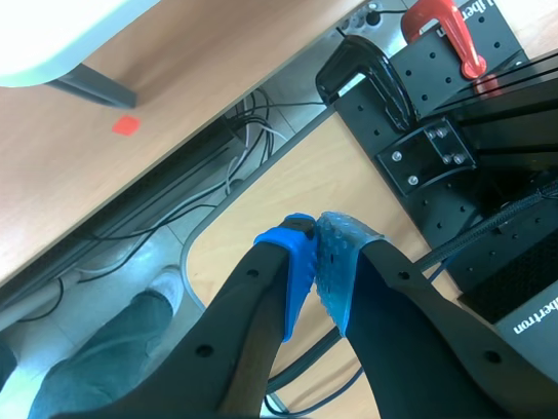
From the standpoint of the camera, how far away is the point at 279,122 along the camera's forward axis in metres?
1.10

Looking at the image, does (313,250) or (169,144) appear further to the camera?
(169,144)

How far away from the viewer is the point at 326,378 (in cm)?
45.7

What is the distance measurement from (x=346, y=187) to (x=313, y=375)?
0.711ft

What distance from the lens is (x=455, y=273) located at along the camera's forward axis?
0.43 meters

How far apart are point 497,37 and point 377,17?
2.681 ft

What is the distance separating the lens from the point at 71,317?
1.19m

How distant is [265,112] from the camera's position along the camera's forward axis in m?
1.09

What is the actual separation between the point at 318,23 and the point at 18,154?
34.8 centimetres

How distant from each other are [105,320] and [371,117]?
1077mm

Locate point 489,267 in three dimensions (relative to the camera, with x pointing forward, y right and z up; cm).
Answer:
(43.2, 22.8, -6.3)

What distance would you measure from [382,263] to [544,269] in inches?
14.74

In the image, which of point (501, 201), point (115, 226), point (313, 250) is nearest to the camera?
point (313, 250)

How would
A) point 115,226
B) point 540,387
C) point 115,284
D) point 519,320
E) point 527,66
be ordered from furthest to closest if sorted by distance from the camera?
point 115,284
point 115,226
point 519,320
point 527,66
point 540,387

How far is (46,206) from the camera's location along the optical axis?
1.431 ft

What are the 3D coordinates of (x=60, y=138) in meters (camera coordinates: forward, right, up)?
(0.430, -0.234, 0.076)

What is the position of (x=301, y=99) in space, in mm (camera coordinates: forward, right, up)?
(1089, 60, 296)

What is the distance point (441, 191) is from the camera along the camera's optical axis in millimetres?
420

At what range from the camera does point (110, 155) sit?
434mm

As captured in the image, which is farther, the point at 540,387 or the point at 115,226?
the point at 115,226

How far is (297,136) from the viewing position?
42.6 cm

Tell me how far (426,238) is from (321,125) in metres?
0.16

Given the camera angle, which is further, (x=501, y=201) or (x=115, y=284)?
(x=115, y=284)
